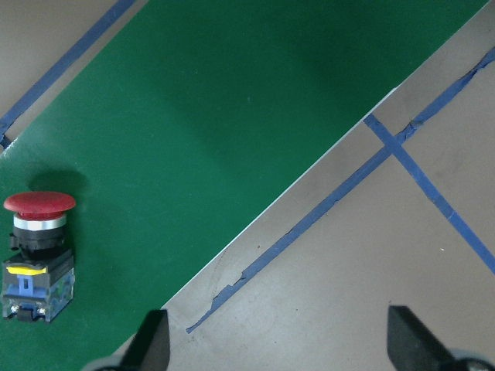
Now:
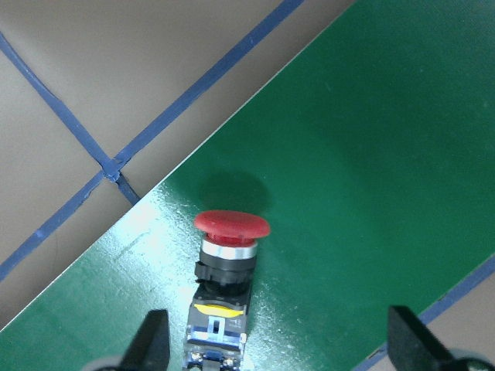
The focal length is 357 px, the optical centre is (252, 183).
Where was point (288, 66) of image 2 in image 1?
[118, 36]
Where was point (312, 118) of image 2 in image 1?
[142, 81]
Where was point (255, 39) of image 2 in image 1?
[118, 11]
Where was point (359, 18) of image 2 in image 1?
out of view
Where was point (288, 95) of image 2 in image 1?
[120, 61]
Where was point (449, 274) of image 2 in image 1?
[260, 205]
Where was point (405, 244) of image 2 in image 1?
[225, 183]
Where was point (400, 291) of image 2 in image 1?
[223, 221]
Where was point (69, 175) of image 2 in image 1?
out of view
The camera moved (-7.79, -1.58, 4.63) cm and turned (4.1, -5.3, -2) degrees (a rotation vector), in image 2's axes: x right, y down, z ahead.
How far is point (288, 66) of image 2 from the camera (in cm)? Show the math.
Same point in image 1: (118, 36)
Lens distortion: small
With the camera's turn undone = (118, 36) rotated by (-4.1, 5.3, 2) degrees = (162, 65)
Shift in x = 162 − 288 = -126 px
Pixels from centre = 162 − 252 = -90 px
Depth = (focal length × move right − pixels from centre × move ahead) / shift = (357 × (-7.79) − (-90) × 4.63) / (-126) = (-2781.03 − (-416.7)) / (-126) = -2364.33 / (-126) = 18.8 cm
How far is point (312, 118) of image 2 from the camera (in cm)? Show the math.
Same point in image 1: (142, 81)
Lens distortion: small
With the camera's turn undone = (142, 81) rotated by (-4.1, 5.3, 2) degrees = (182, 107)
Shift in x = 182 − 312 = -130 px
Pixels from centre = 182 − 252 = -70 px
Depth = (focal length × move right − pixels from centre × move ahead) / shift = (357 × (-7.79) − (-70) × 4.63) / (-130) = (-2781.03 − (-324.1)) / (-130) = -2456.93 / (-130) = 18.9 cm
